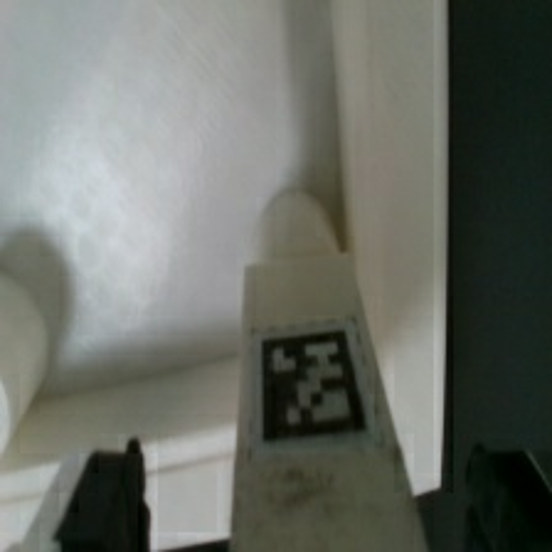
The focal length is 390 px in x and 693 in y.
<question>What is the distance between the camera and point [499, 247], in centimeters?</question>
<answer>14.8</answer>
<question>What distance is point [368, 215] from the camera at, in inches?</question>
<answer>4.4</answer>
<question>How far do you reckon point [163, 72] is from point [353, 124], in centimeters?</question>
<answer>6.3</answer>
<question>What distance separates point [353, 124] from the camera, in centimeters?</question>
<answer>10.6</answer>
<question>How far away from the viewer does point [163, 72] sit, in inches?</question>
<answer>5.0</answer>
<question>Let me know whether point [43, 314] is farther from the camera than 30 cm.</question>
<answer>no</answer>
